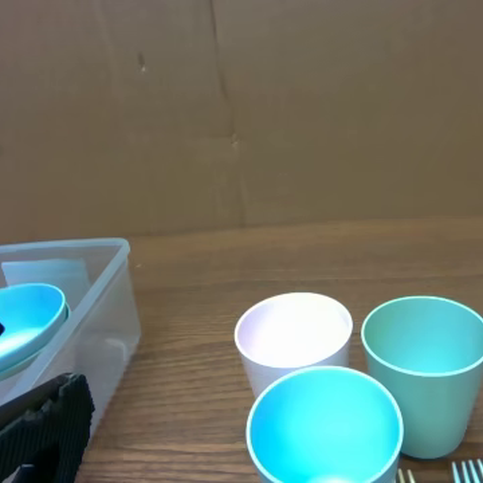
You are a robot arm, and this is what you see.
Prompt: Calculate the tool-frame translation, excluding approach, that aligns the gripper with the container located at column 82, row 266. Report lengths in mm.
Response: 196 millimetres to the left / 118 millimetres down

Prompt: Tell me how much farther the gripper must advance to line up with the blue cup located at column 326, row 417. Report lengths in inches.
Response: 4.5 inches

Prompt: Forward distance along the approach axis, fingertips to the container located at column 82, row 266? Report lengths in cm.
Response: 28.2 centimetres

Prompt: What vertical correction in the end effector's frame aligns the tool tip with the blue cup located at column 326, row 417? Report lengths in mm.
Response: 127 millimetres down

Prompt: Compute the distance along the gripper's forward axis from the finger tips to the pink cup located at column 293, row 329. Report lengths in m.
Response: 0.190 metres

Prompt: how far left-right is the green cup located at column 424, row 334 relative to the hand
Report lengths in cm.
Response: 9.2 centimetres to the right

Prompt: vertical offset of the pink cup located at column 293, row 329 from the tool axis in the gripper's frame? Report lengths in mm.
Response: 120 millimetres down

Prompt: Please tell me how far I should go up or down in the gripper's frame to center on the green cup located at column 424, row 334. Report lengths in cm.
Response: 11.7 centimetres down

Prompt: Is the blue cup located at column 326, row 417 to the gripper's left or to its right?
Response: right

